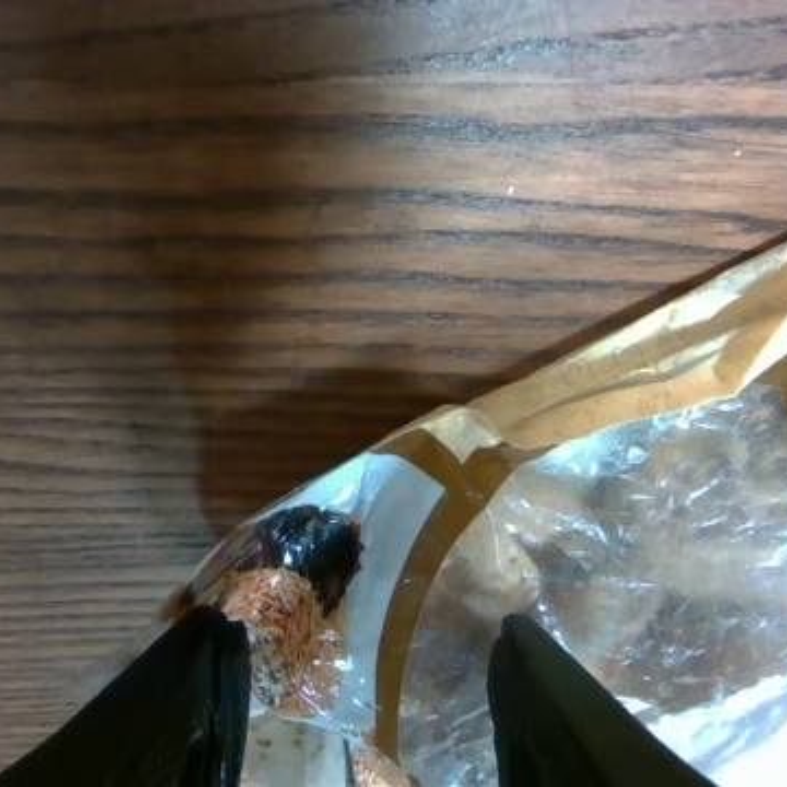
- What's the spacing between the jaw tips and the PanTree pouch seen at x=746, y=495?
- 61 mm
